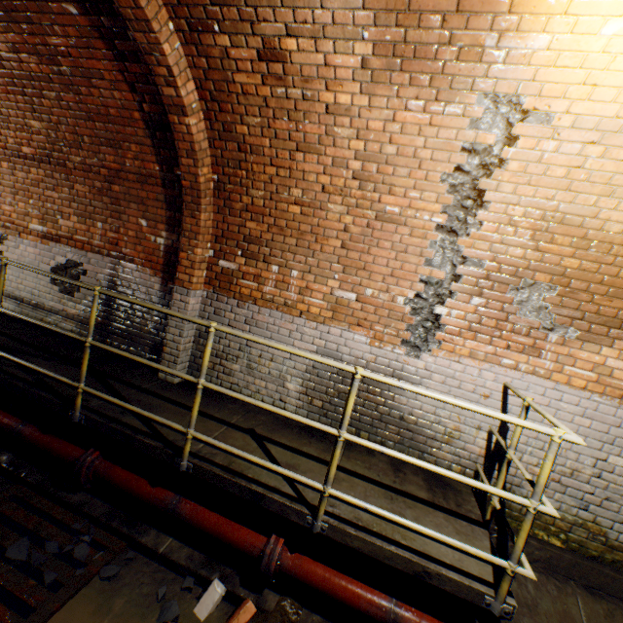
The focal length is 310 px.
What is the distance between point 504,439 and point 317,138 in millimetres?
3691

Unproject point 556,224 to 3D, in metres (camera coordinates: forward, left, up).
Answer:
(2.82, -2.22, 0.79)

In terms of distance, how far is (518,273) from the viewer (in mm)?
3100

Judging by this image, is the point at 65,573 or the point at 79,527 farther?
the point at 79,527

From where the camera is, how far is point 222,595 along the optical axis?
2.59 meters

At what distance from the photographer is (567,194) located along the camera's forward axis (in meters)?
2.67

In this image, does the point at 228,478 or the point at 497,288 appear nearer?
the point at 228,478

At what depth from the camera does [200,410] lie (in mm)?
3635

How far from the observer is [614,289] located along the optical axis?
2.89m

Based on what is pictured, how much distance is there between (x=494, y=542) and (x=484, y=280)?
278 cm

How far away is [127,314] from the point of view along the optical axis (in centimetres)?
456

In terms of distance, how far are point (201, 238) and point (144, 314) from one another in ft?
5.00

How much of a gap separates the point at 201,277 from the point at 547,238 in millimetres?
3844

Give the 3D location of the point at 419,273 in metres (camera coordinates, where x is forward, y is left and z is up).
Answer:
(3.39, -1.17, 0.42)

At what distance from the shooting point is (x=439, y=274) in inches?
131

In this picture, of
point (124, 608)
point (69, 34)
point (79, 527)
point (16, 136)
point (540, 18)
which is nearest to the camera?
point (540, 18)

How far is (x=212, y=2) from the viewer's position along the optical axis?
2.47 metres

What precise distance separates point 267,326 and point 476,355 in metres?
2.44

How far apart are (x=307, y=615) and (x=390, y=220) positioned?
364 cm

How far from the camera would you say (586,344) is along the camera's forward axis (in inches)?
120

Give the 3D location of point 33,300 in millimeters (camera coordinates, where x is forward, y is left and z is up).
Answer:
(5043, 4499, 181)

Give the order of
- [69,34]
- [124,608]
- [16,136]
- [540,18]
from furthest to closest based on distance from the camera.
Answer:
[16,136] > [69,34] > [124,608] > [540,18]

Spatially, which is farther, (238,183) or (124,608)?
(238,183)
